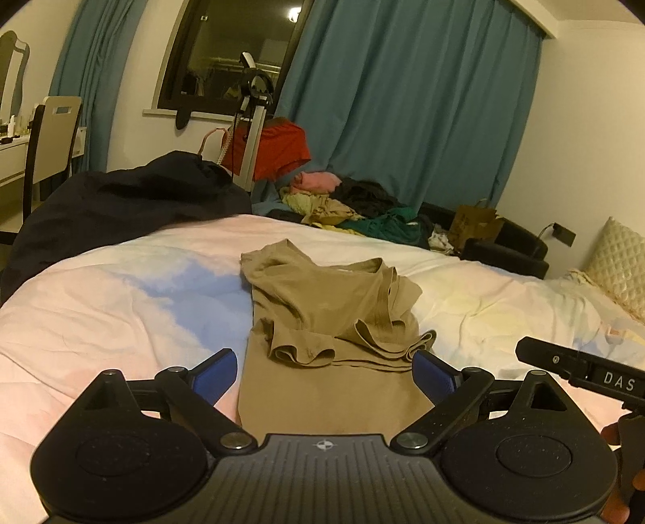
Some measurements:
1. Is the bed seen at (101,306) farther from the camera than the point at (451,423), or is it the other way around?
a. the point at (451,423)
b. the bed seen at (101,306)
b
2. Is the separation between the point at (235,190) and the camera under 100 cm?
a. No
b. Yes
b
3. Camera distance of the point at (108,257)?
a. 37.0 cm
b. 21.9 cm
a
4. What depth does the camera see the point at (300,85) at?
a. 129.9 cm
b. 245.0 cm
c. 68.8 cm
d. 462.3 cm
a
5. In this photo, does the point at (352,426) lie less than 10 cm from the point the shot was taken from?
a. No
b. Yes
a
6. What's the depth to the point at (468,345)?
a. 31.1 cm
b. 49.0 cm
c. 77.2 cm
d. 19.8 cm
b
